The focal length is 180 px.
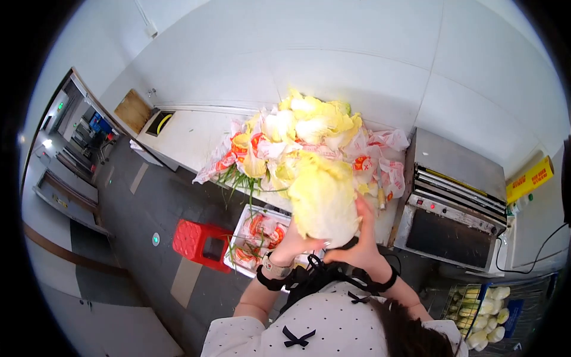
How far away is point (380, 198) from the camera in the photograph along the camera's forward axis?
0.645m

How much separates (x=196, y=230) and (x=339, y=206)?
49.19 inches

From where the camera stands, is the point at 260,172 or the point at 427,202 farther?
the point at 260,172

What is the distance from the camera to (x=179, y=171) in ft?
6.498

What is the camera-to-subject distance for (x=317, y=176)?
20.0 centimetres

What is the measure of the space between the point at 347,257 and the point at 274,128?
0.549m

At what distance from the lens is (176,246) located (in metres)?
1.140

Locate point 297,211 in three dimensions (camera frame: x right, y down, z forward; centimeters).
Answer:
(-0.1, 3.5, 22.3)

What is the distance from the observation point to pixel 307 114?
64.6 centimetres

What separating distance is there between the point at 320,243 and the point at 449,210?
0.533m

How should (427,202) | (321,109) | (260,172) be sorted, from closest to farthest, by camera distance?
(427,202), (321,109), (260,172)

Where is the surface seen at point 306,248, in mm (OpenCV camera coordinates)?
(11, 99, 263)

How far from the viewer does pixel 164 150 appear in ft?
3.640

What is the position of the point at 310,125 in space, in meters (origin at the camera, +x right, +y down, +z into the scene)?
(0.043, -0.209, 0.642)

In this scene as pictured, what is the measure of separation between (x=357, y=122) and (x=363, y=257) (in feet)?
1.732

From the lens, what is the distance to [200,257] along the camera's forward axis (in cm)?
112.0

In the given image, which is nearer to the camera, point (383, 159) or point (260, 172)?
point (383, 159)

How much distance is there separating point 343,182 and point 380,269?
0.644ft

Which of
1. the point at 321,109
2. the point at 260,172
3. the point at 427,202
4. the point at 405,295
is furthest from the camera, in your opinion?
the point at 260,172

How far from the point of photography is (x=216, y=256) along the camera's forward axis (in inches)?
59.09

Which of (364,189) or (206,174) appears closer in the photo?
(364,189)

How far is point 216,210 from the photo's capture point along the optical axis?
180.3 centimetres

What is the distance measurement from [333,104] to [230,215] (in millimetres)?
1479
